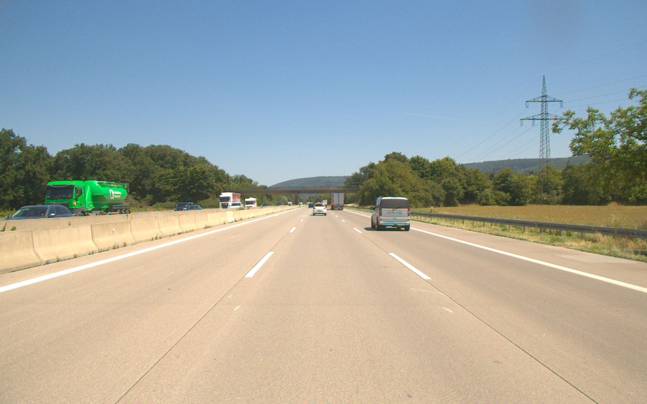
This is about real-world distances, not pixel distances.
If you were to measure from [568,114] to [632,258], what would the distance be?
1884 cm

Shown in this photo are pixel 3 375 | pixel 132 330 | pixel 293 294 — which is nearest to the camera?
pixel 3 375

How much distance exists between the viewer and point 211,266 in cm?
1363

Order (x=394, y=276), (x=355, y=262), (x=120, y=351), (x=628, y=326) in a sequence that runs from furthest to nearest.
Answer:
(x=355, y=262), (x=394, y=276), (x=628, y=326), (x=120, y=351)

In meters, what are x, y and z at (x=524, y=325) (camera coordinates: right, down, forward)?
(2.57, 1.51, 7.08)

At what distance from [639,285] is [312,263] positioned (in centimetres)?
737

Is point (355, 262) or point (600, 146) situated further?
point (600, 146)

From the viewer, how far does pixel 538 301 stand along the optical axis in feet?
29.2

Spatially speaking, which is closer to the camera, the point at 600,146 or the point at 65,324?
the point at 65,324

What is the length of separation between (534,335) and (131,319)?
5.07 meters

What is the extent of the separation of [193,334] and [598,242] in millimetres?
20487

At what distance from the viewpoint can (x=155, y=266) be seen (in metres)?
13.5

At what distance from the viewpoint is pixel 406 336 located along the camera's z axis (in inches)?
255

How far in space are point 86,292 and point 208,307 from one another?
104 inches

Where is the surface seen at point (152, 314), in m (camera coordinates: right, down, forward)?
(-2.35, 1.47, 7.66)

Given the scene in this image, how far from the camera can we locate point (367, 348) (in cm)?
599

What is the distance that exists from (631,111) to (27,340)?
106 ft

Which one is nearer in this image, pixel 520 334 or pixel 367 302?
pixel 520 334

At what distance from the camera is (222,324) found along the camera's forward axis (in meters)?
7.06

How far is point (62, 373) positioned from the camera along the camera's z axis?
16.6 feet

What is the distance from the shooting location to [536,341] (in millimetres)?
6296

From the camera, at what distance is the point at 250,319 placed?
7.37 m

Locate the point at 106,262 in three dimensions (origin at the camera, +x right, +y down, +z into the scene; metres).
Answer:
(-5.50, 1.48, 14.22)
